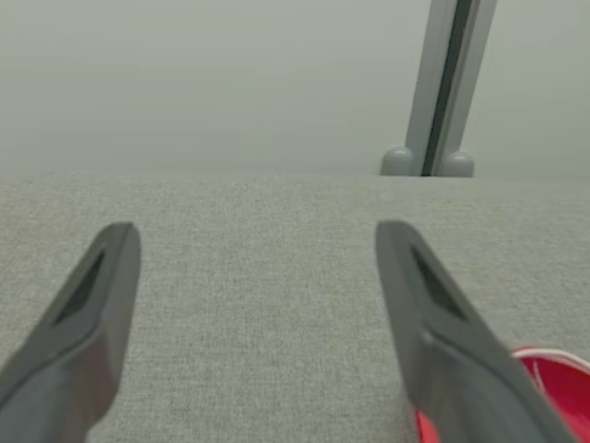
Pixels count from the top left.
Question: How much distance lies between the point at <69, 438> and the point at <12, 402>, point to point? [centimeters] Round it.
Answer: approx. 1 centimeter

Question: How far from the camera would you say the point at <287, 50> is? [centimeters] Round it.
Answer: approx. 68 centimeters

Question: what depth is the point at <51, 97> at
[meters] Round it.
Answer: approx. 0.69 meters

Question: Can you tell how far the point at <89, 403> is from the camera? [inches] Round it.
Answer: approx. 3 inches

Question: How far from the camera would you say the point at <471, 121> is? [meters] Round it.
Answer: approx. 0.74 meters

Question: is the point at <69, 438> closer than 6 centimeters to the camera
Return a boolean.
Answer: false

